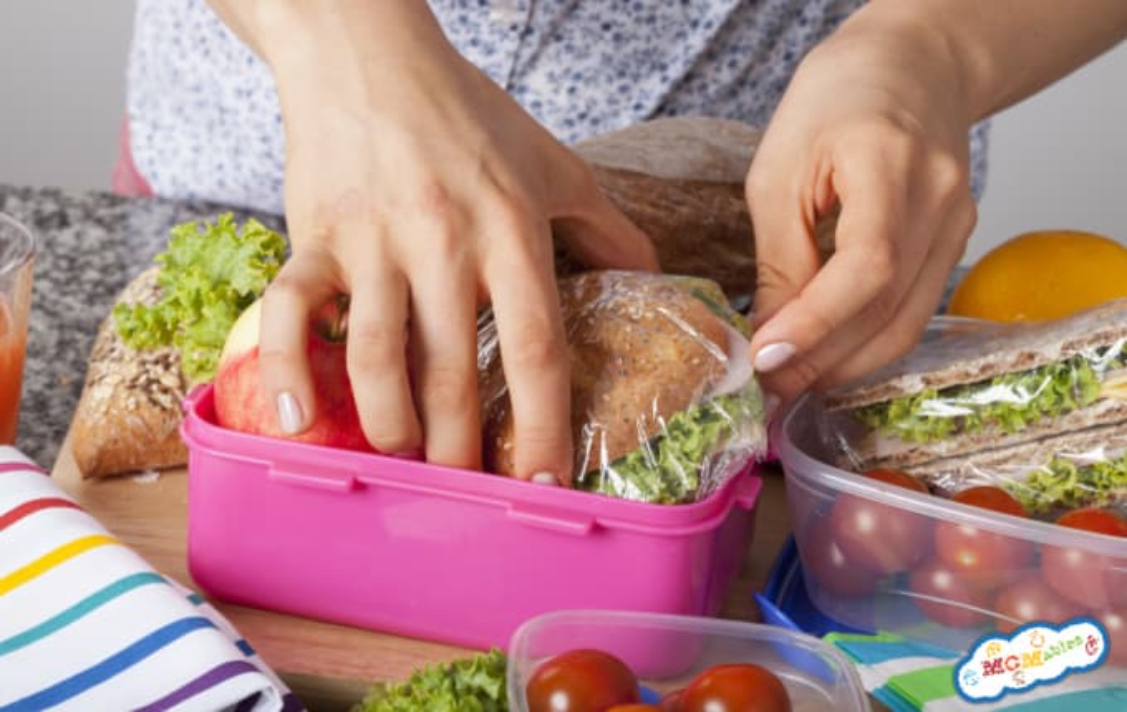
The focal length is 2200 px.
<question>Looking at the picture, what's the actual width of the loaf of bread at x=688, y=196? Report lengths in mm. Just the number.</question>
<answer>110</answer>
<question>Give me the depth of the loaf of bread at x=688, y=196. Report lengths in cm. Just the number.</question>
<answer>96.9</answer>
